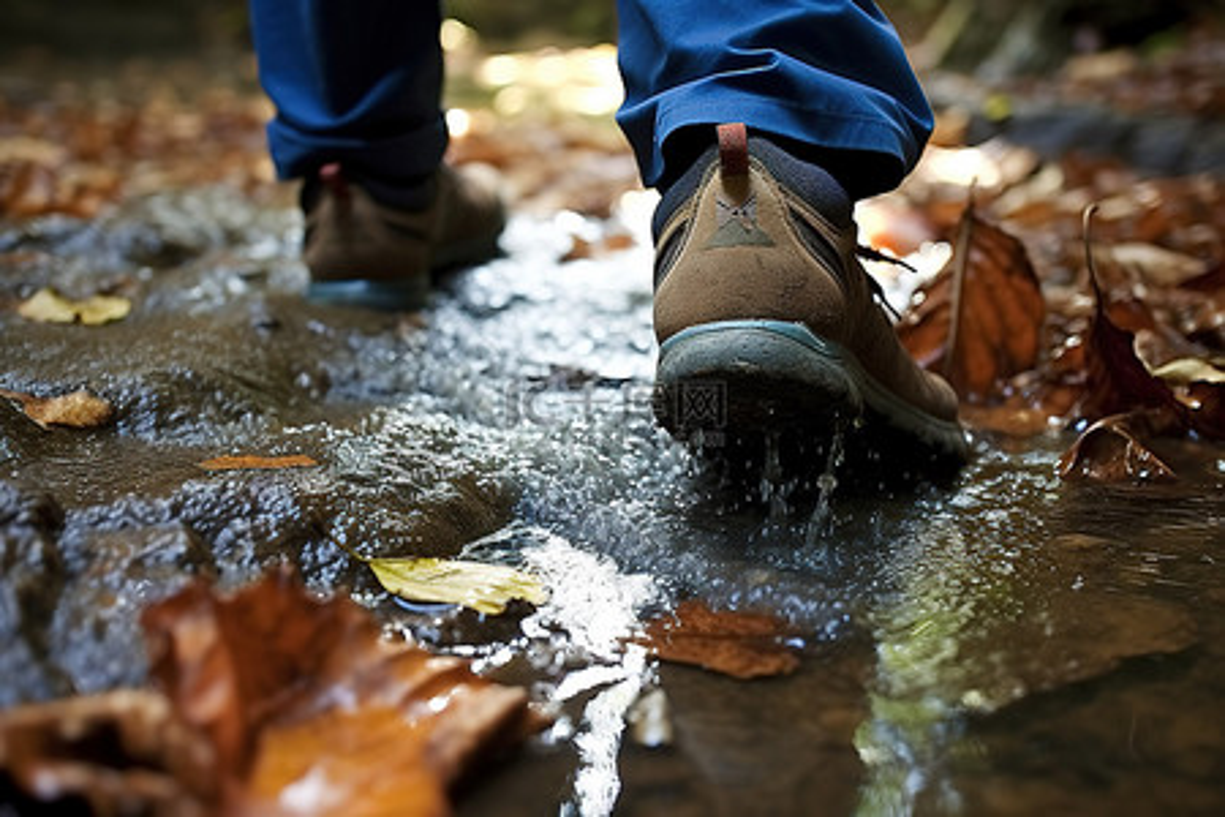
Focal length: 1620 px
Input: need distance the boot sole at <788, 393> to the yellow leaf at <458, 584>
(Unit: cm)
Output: 15.5
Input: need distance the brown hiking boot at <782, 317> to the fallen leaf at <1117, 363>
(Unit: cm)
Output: 22.0
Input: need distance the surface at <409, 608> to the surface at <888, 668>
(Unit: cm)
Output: 18.3
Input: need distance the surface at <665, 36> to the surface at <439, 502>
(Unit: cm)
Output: 23.1
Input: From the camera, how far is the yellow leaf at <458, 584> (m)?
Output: 0.638
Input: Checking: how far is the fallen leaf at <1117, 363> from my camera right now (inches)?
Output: 31.5
